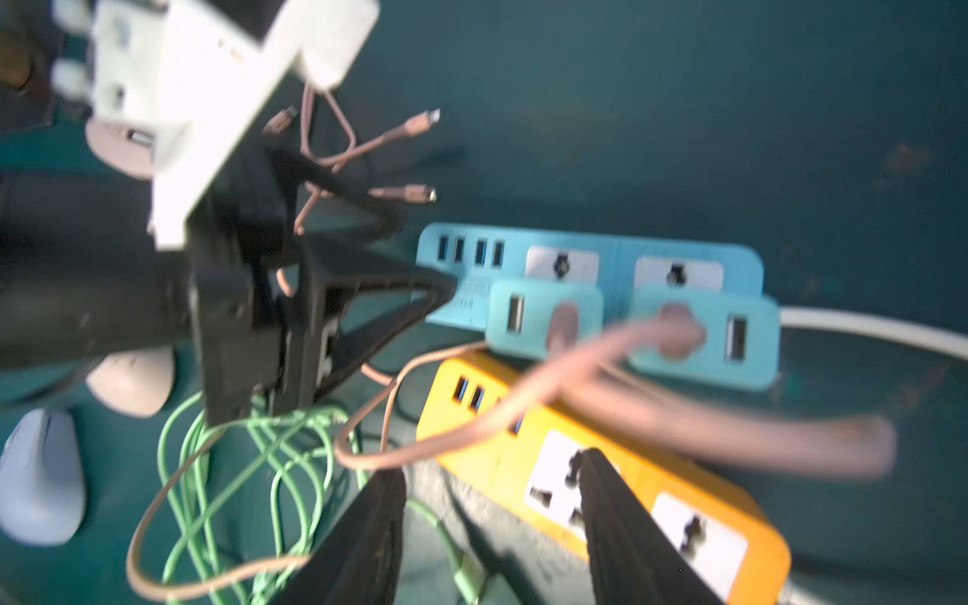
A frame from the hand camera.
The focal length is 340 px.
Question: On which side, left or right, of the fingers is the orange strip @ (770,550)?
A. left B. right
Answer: B

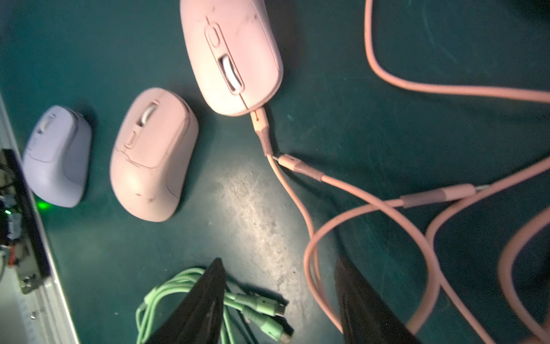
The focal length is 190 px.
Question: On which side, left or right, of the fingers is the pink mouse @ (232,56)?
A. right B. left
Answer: B

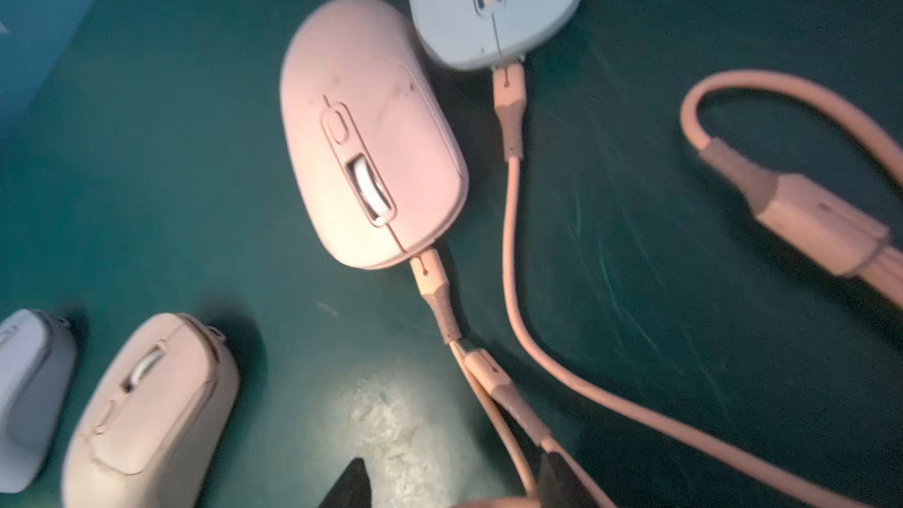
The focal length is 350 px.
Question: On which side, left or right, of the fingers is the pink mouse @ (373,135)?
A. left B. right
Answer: A

